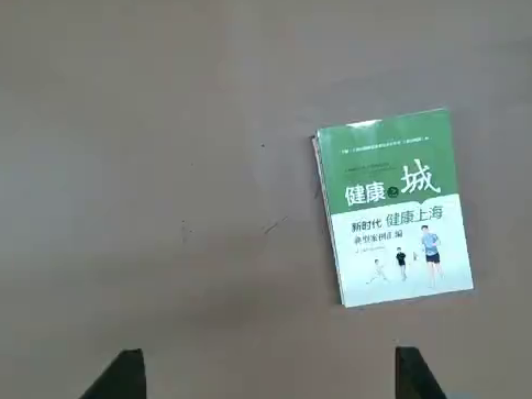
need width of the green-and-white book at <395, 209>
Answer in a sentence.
Side to side, the width of the green-and-white book at <395, 209> is about 17.7 centimeters.
